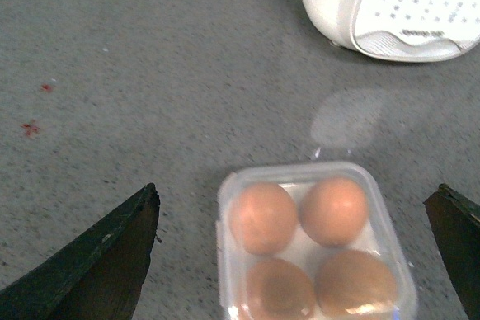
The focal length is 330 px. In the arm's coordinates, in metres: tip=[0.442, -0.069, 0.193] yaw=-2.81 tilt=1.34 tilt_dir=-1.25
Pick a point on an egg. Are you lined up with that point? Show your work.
Egg: pixel (334, 208)
Going straight down, the gripper lands at: (268, 295)
Gap right in the image ≈ 0.039 m
Gap up in the image ≈ 0.050 m
Image right, in the arm's axes = (cos(yaw), sin(yaw)) = (cos(-2.81), sin(-2.81)) = (-0.946, -0.326)
Image up, in the arm's axes = (-sin(yaw), cos(yaw)) = (0.326, -0.946)
Move = gap right × image right + gap up × image up = 0.039 × (-0.946, -0.326) + 0.050 × (0.326, -0.946) = (-0.021, -0.060) m
Goal = tip + move = (0.442, -0.069) + (-0.021, -0.060) = (0.421, -0.129) m
Distance to move = √((-0.021)² + (-0.060)²) = 0.064 m
Lined up (within 0.02 m)? 0.064 ≥ 0.02, so no
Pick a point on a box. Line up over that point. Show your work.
Box: pixel (376, 239)
Going straight down, the gripper lands at: (268, 295)
Gap right in the image ≈ 0.063 m
Gap up in the image ≈ 0.034 m
Image right, in the arm's axes = (cos(yaw), sin(yaw)) = (cos(-2.81), sin(-2.81)) = (-0.946, -0.326)
Image up, in the arm's axes = (-sin(yaw), cos(yaw)) = (0.326, -0.946)
Move = gap right × image right + gap up × image up = 0.063 × (-0.946, -0.326) + 0.034 × (0.326, -0.946) = (-0.049, -0.053) m
Goal = tip + move = (0.442, -0.069) + (-0.049, -0.053) = (0.393, -0.122) m
Distance to move = √((-0.049)² + (-0.053)²) = 0.072 m
Already lined up (within 0.02 m)? 0.072 ≥ 0.02, so no
